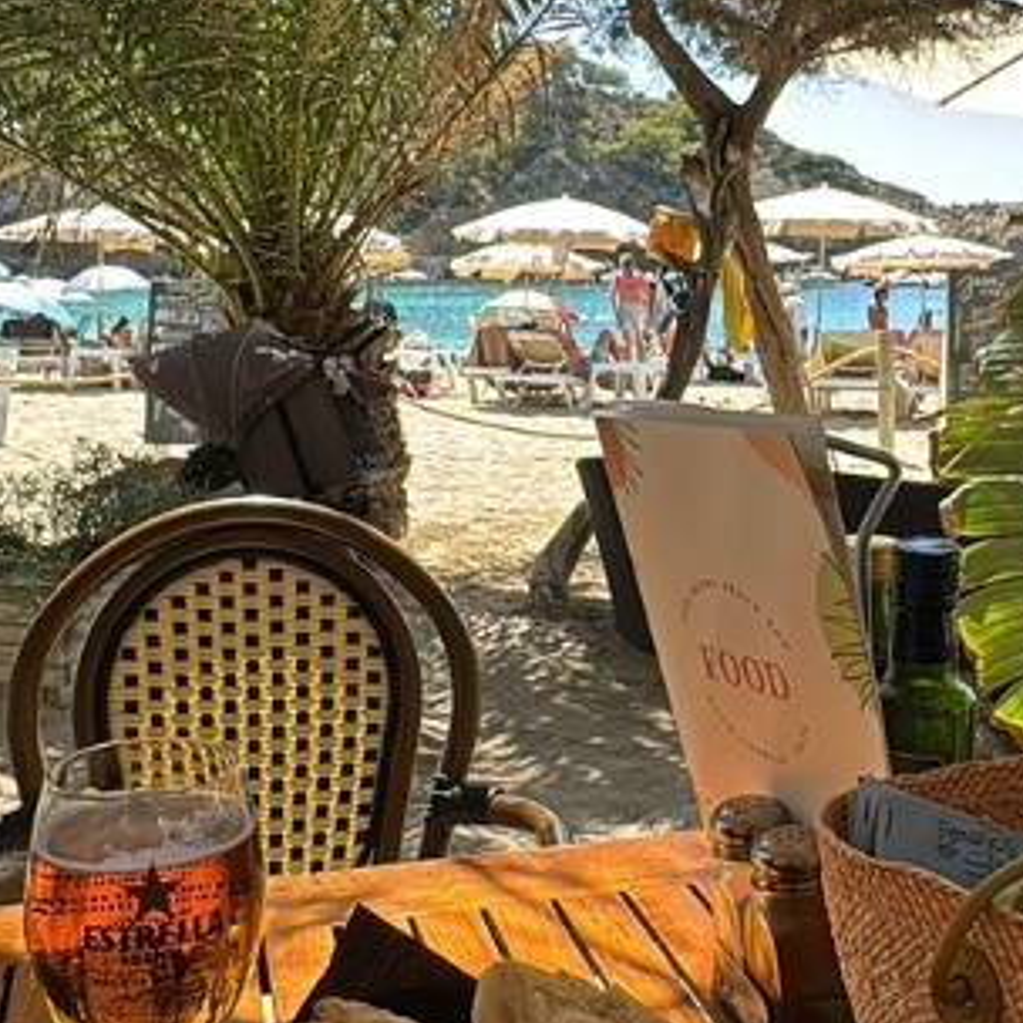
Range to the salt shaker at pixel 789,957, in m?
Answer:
about 0.968 meters
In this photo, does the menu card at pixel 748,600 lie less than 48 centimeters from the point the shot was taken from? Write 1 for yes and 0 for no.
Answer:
0
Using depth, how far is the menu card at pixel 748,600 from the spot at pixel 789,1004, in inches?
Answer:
about 8.1 inches
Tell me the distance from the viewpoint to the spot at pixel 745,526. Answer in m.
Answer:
about 0.916 meters
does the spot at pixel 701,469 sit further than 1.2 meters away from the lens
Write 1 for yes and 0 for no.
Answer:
0
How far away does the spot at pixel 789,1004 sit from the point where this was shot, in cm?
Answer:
about 97.1 centimeters
